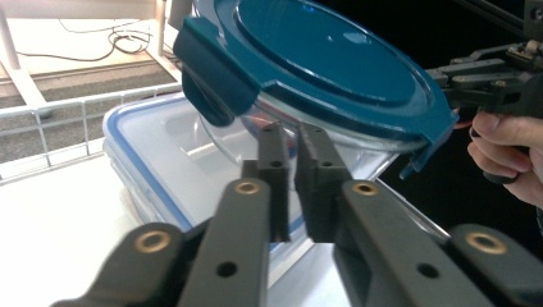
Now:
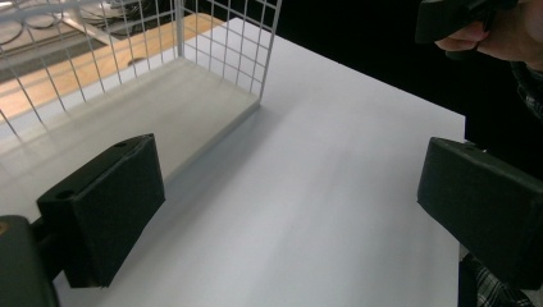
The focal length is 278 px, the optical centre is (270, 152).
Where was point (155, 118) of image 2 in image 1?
hidden
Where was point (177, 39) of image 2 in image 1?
hidden
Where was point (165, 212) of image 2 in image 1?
out of view
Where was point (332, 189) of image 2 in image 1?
out of view
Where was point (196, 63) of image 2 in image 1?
hidden
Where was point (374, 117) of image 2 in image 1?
hidden
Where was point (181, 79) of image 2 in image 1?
hidden
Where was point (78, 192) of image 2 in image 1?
on the gripper
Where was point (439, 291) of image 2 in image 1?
out of view
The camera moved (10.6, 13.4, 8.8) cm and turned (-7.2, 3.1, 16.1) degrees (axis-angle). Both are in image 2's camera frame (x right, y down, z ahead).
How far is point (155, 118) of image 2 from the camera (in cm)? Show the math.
In image 1: hidden, so can't triangulate
Depth by eye: about 33.5 cm
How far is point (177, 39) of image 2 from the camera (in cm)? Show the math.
In image 1: hidden, so can't triangulate
Depth by eye: about 41.9 cm
